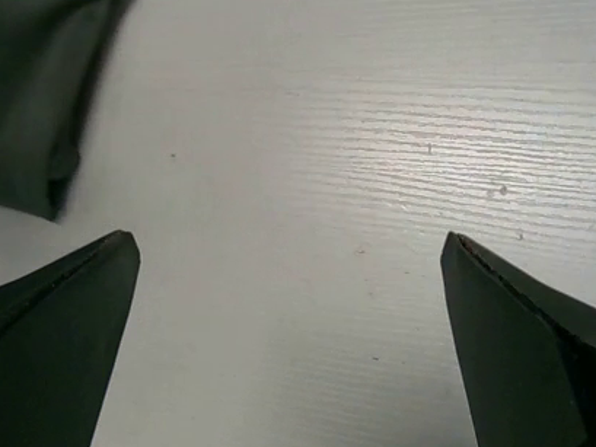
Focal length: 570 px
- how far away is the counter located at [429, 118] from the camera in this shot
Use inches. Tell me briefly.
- From the viewpoint of this photo, the counter located at [429, 118] is 11.1 in away.
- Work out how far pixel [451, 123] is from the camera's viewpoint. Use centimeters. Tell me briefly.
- The estimated depth of pixel [451, 123] from the camera is 27.7 cm.
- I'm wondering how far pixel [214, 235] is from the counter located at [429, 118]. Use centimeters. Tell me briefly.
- The counter located at [429, 118] and pixel [214, 235] are 13.4 cm apart.
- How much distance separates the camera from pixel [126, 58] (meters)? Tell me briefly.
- Pixel [126, 58] is at a depth of 0.362 m.
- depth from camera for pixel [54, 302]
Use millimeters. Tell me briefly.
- Looking through the camera, pixel [54, 302] is about 106 mm away.
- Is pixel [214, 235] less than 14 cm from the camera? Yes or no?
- No.
